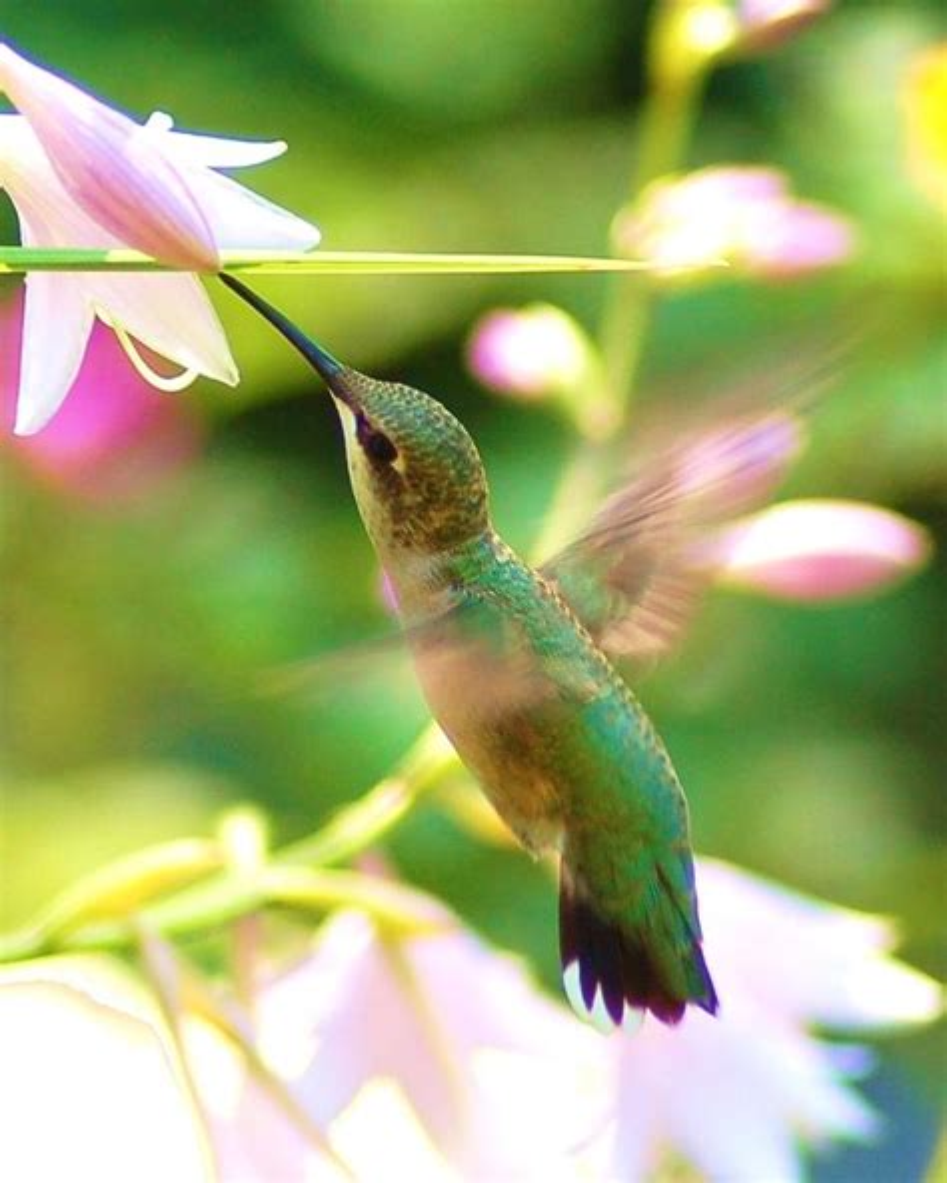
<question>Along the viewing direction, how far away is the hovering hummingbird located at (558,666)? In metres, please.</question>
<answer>Looks like 0.367 metres.</answer>
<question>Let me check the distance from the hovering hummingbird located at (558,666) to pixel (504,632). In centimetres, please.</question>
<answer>Best guess: 1.3 centimetres.</answer>
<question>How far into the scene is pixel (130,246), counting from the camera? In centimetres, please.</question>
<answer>Pixel (130,246) sits about 30.0 centimetres away.</answer>
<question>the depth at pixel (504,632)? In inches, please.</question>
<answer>It's roughly 14.0 inches from the lens.</answer>
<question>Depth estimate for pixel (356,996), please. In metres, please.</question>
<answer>0.412 metres from the camera.</answer>
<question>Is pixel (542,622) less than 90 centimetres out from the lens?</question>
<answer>yep</answer>
